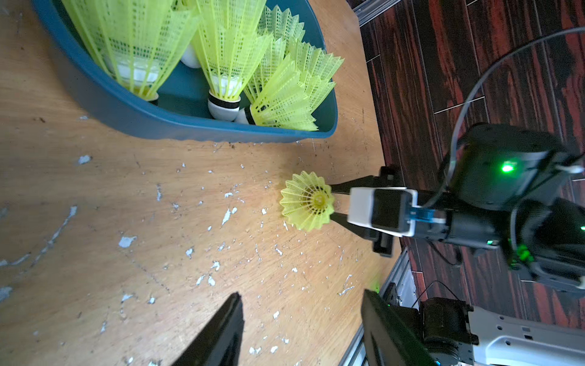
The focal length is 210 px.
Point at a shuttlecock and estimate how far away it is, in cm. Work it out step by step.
Position in the image: (307, 197)
Edge pixels: (300, 174), (313, 228)
Size in pixels = √((313 - 300)² + (228 - 174)²) = 56 px
Real size ≈ 6.6 cm
Depth = focal length · real size / size in pixels = 210 · 6.6 / 56 = 24.8 cm
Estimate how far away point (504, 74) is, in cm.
51.4
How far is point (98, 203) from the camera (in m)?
0.126
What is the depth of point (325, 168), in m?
0.354
